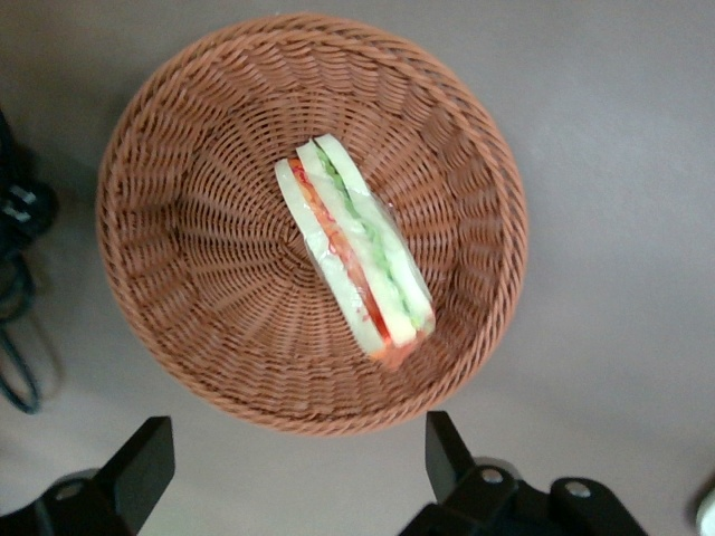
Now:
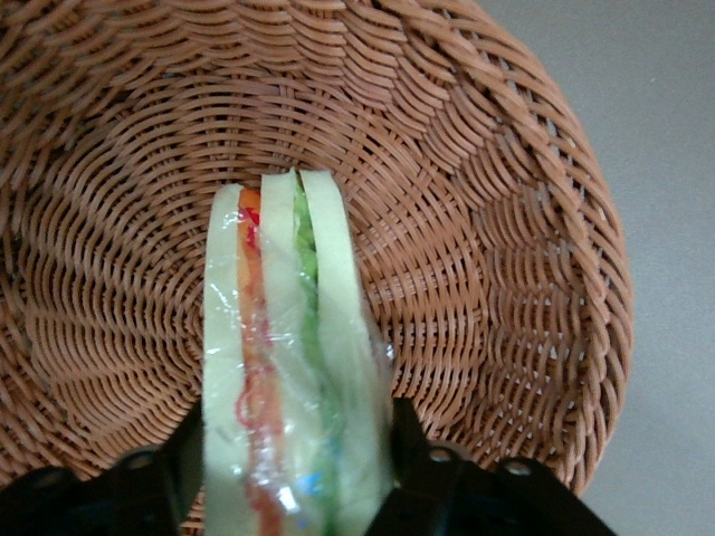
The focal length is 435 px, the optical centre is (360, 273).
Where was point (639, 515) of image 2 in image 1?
[600, 298]
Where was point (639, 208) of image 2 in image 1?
[528, 96]
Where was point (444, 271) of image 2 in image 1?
[414, 172]
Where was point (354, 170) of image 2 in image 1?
[345, 130]
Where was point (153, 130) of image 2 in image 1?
[231, 144]
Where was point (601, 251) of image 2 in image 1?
[483, 130]
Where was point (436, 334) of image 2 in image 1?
[423, 213]
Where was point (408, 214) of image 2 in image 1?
[384, 146]
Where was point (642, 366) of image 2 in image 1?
[567, 197]
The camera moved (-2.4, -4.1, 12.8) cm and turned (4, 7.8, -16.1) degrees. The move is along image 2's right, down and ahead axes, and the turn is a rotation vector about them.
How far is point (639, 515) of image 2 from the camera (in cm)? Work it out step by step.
Same point in image 1: (600, 298)
Lens distortion: small
Without the rotation = (600, 298) rotated by (-4, -7.8, 16.1) degrees = (511, 380)
Shift in y = 380 − 515 = -135 px
Pixels from centre = 380 − 273 = 107 px
Depth = (focal length × move down − pixels from centre × move ahead) ÷ shift = (435 × (-4.1) − 107 × 12.8) ÷ (-135) = (-1783.5 − 1369.6) ÷ (-135) = -3153.1 ÷ (-135) = 23.4 cm
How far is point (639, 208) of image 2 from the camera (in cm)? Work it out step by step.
Same point in image 1: (528, 96)
Lens distortion: small
Without the rotation = (528, 96) rotated by (-4, -7.8, 16.1) degrees = (496, 179)
Shift in x = 496 − 639 = -143 px
Pixels from centre = 496 − 360 = 136 px
Depth = (focal length × move right − pixels from centre × move ahead) ÷ shift = (435 × (-2.4) − 136 × 12.8) ÷ (-143) = (-1044 − 1740.8) ÷ (-143) = -2784.8 ÷ (-143) = 19.5 cm
